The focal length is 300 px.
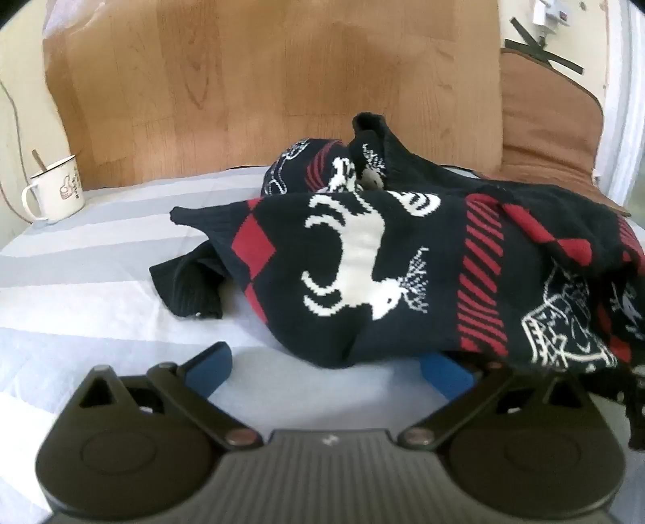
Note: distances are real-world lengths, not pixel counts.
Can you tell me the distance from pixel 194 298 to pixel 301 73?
31.1 centimetres

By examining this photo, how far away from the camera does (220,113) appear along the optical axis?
34.3cm

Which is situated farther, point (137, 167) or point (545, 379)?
point (137, 167)

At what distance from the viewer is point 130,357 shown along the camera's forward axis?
153 mm

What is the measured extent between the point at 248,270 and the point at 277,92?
309mm

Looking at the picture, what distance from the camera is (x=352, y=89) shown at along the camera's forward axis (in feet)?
1.083

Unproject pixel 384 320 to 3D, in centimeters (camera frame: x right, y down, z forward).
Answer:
(2.6, 1.8, 12.9)

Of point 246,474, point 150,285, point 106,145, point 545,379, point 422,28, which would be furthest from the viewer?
point 106,145

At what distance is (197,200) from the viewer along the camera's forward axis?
329 mm

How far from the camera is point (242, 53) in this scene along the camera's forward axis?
0.295 meters

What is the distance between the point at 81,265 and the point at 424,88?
45.3 centimetres

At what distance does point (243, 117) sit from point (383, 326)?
1.145 feet

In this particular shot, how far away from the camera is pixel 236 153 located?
15.00 inches

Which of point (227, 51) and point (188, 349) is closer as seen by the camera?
point (188, 349)

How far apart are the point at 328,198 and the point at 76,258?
0.300m

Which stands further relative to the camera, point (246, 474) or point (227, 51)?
point (227, 51)

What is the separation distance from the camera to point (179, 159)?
377mm

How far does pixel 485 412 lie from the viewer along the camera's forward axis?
0.067 meters

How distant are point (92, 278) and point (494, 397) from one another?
301mm

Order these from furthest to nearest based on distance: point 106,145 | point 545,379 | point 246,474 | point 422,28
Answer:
point 106,145 → point 422,28 → point 545,379 → point 246,474

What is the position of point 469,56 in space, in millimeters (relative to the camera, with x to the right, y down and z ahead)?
(192, -295, 286)

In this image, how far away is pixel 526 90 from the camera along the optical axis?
1.030ft

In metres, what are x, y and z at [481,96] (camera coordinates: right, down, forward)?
(0.217, -0.252, 0.319)
